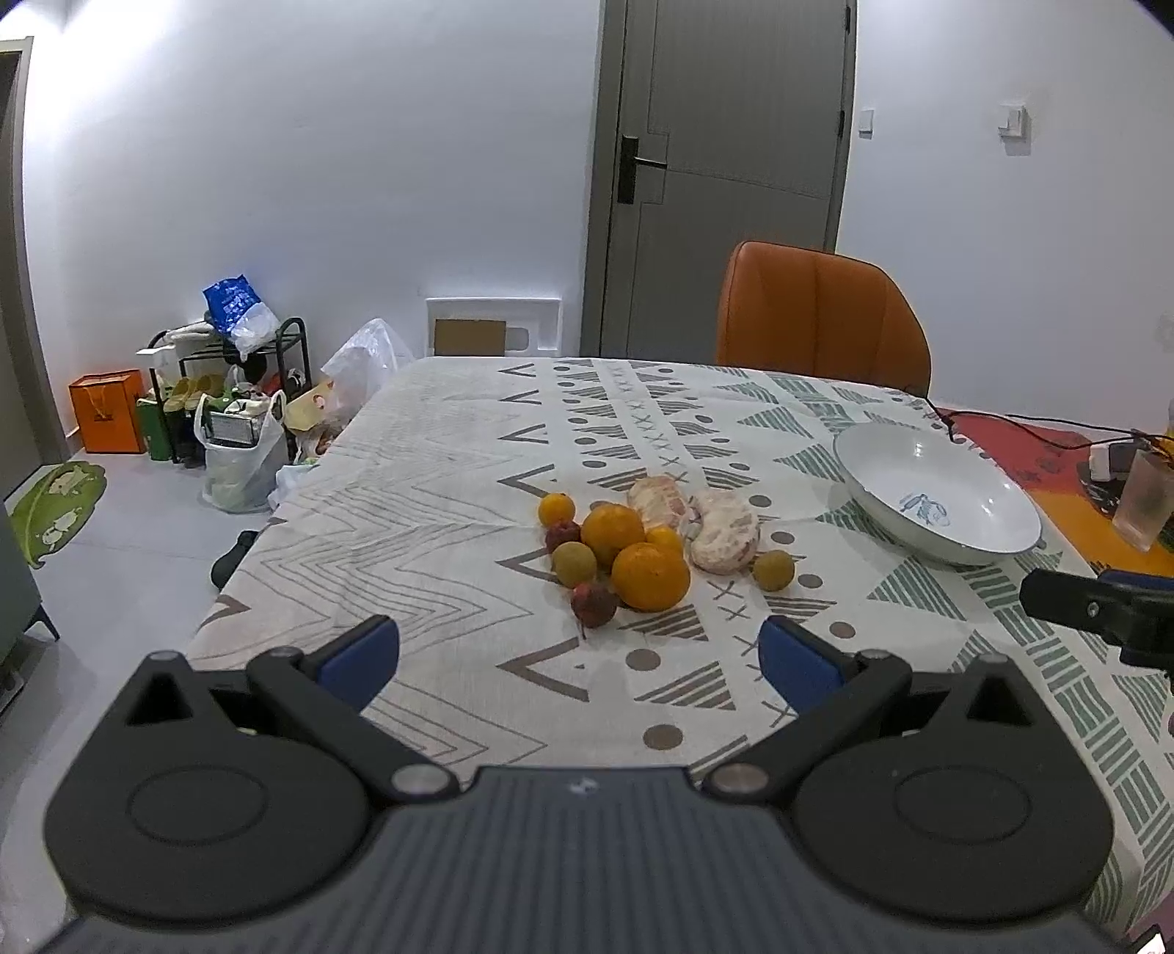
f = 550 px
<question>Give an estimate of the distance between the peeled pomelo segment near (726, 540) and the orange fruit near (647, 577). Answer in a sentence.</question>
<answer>Measured point to point, the peeled pomelo segment near (726, 540) and the orange fruit near (647, 577) are 0.075 m apart.</answer>
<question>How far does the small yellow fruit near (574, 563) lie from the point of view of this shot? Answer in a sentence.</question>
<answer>The z-distance from the camera to the small yellow fruit near (574, 563) is 0.308 m.</answer>
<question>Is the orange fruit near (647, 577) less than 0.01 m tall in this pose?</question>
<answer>No.</answer>
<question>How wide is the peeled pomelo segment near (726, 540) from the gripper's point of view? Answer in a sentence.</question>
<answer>A gripper closing on the peeled pomelo segment near (726, 540) needs an opening of about 0.039 m.</answer>
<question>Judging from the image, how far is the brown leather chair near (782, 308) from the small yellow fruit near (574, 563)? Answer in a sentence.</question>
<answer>The direct distance between the brown leather chair near (782, 308) and the small yellow fruit near (574, 563) works out to 0.755 m.</answer>
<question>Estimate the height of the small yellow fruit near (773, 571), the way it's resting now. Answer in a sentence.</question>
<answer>As it sits, the small yellow fruit near (773, 571) is 0.018 m tall.</answer>
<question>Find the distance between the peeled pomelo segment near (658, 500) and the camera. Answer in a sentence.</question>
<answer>By my estimate, the peeled pomelo segment near (658, 500) is 0.374 m from the camera.</answer>
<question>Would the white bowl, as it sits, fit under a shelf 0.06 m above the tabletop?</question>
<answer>Yes.</answer>
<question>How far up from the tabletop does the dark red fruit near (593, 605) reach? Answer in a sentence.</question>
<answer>In this pose, the height of the dark red fruit near (593, 605) is 0.020 m.</answer>
